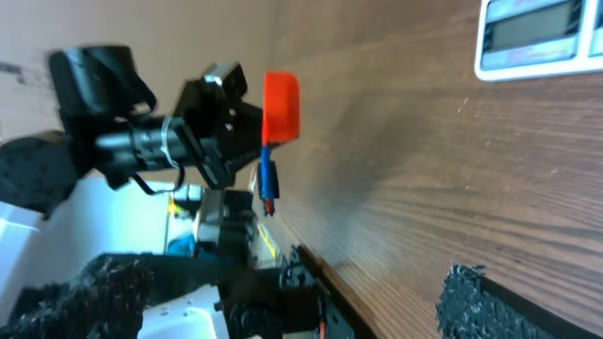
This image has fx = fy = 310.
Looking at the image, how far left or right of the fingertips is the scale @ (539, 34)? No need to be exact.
17 cm right or so.
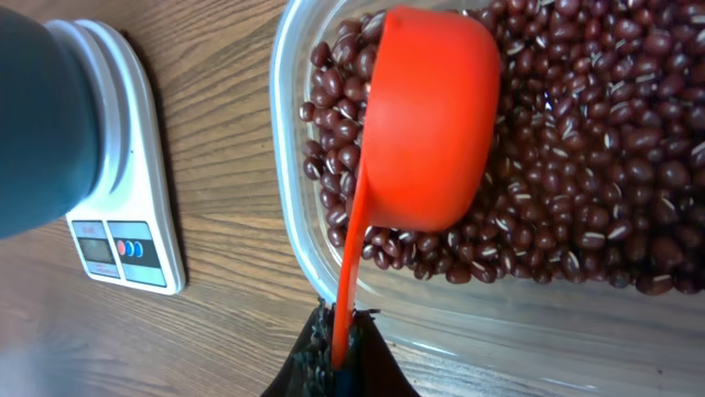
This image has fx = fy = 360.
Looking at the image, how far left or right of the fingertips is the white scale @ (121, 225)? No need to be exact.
19 cm left or so.
